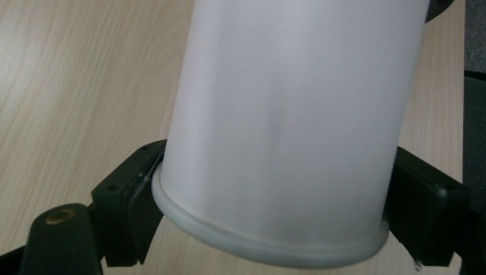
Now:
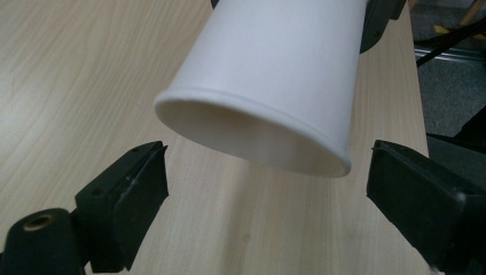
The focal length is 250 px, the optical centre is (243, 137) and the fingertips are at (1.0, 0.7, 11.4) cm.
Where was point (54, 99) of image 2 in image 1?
[32, 51]
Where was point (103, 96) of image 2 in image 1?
[86, 46]
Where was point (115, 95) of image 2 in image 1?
[98, 44]
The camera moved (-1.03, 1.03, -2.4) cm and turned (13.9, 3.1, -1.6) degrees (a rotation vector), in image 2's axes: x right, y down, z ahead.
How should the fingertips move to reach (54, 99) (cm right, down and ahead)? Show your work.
Match in image 1: (32, 51)
Lens distortion: small
Corrected for the turn = (32, 51) rotated by (-13.9, -3.1, 1.6) degrees = (22, 106)
Shift in x = 22 − 54 = -32 px
Pixels from centre = 22 − 243 = -221 px
Depth = (focal length × move right − pixels from centre × move ahead) ÷ shift = (250 × (-1.03) − (-221) × (-2.4)) ÷ (-32) = (-257.5 − 530.4) ÷ (-32) = -787.9 ÷ (-32) = 24.6 cm
Right of the camera ≈ -18.8 cm
Down from the camera ≈ -3.9 cm
Offset = (right, down, depth) − fingertips = (-18.8, -3.9, 24.6) − (1.0, 0.7, 11.4) = (-19.8, -4.6, 13.2) cm
Is that point where the fingertips would close? no
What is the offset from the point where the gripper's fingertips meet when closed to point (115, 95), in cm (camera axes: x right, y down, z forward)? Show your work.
Match in image 1: (98, 44)
Lens distortion: small
Corrected for the turn = (98, 44) rotated by (-13.9, -3.1, 1.6) degrees = (91, 103)
Shift in x = 91 − 115 = -24 px
Pixels from centre = 91 − 243 = -152 px
Depth = (focal length × move right − pixels from centre × move ahead) ÷ shift = (250 × (-1.03) − (-152) × (-2.4)) ÷ (-24) = (-257.5 − 364.8) ÷ (-24) = -622.3 ÷ (-24) = 25.9 cm
Right of the camera = (x − centre x) × depth ÷ focal length = (115 − 243) × 25.9 ÷ 250 = -13.3 cm
Down from the camera = (y − centre y) × depth ÷ focal length = (95 − 137) × 25.9 ÷ 250 = -4.4 cm
Offset = (right, down, depth) − fingertips = (-13.3, -4.4, 25.9) − (1.0, 0.7, 11.4) = (-14.3, -5.1, 14.5) cm
Is that point where the fingertips would close? no
